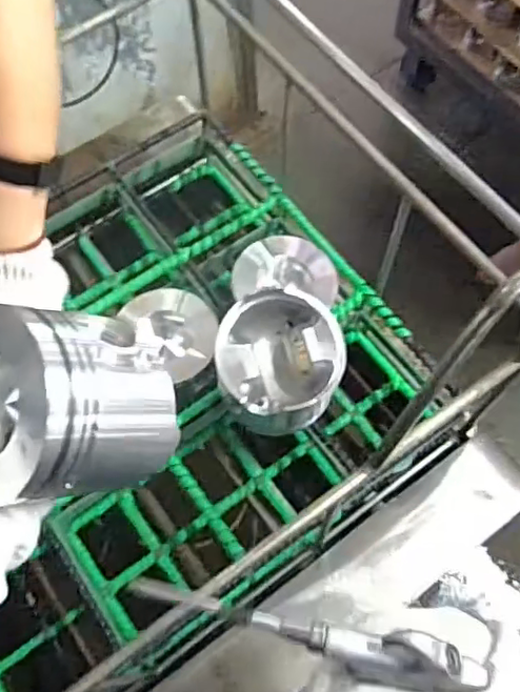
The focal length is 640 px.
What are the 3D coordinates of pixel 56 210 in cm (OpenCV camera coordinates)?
(-24.1, -15.9, 77.1)

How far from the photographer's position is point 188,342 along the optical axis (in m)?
0.673

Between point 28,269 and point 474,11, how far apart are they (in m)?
1.365

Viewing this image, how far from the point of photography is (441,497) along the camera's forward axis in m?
0.631

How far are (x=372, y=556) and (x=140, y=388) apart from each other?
1.160 feet

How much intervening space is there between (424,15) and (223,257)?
47.31 inches

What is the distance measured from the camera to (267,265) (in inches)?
26.22

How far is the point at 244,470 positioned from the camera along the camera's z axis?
0.697 metres

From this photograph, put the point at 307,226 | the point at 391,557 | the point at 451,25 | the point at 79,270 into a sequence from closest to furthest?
the point at 391,557 → the point at 307,226 → the point at 79,270 → the point at 451,25

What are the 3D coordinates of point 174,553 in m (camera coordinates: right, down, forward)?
(-0.089, 0.215, 0.655)

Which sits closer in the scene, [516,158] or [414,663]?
[414,663]

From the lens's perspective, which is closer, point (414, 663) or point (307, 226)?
point (414, 663)

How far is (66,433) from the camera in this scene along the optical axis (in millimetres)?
332

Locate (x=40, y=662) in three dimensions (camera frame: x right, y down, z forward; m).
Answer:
(-0.217, 0.313, 0.625)

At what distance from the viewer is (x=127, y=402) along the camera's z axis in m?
0.366

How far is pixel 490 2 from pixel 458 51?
0.454 ft

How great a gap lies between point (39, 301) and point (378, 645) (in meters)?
0.417

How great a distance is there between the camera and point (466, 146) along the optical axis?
168.9 centimetres

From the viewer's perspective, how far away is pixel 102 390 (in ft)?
1.156

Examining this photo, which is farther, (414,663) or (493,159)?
(493,159)

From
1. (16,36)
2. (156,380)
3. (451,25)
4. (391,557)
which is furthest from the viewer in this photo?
(451,25)

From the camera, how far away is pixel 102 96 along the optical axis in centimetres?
140.4

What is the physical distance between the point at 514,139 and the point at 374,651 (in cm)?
154.4
